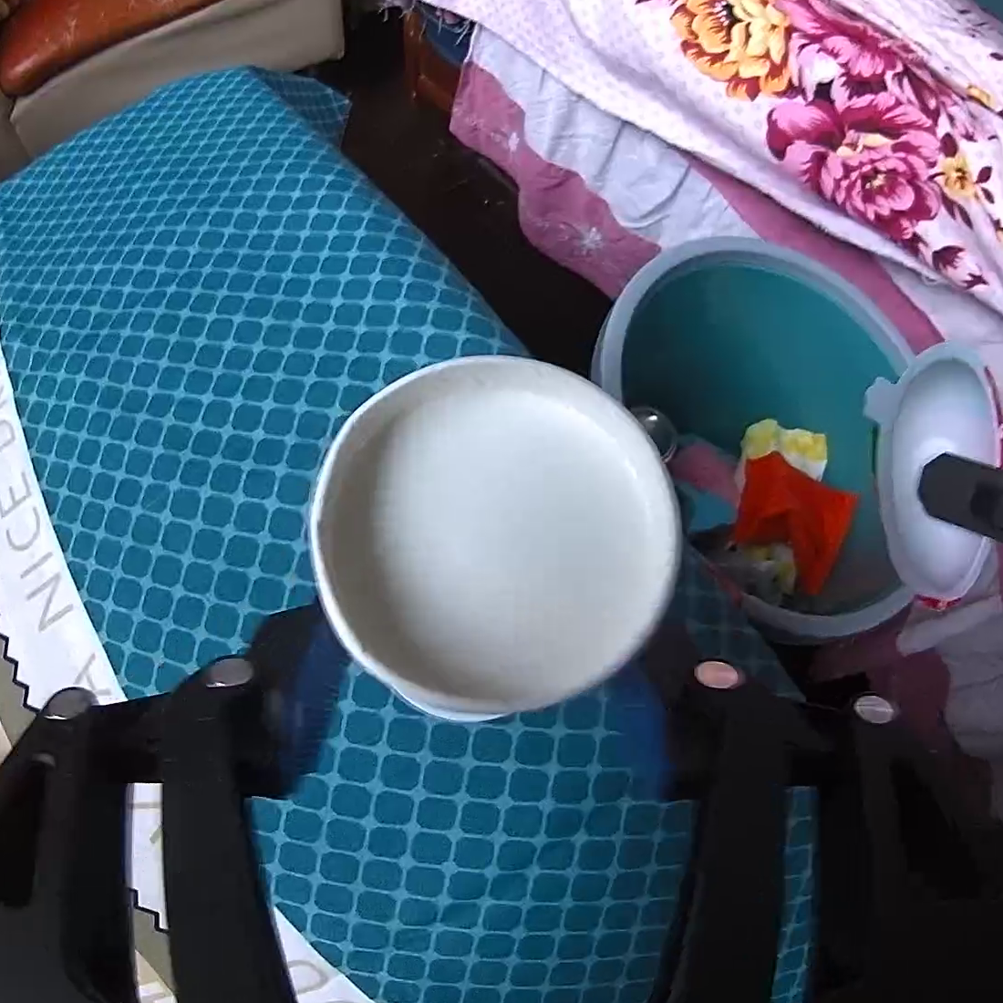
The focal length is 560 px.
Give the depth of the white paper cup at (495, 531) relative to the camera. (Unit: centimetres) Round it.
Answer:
It's about 9 cm away.
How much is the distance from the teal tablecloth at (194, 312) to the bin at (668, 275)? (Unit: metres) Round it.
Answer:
Estimated: 0.25 m.
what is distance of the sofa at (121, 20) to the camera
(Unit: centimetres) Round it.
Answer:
The depth is 59 cm.
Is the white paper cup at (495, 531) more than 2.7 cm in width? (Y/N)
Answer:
Y
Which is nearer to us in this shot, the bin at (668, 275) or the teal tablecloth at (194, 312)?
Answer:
The teal tablecloth, by the look of it.
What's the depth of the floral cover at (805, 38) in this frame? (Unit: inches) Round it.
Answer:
That's 10 in.
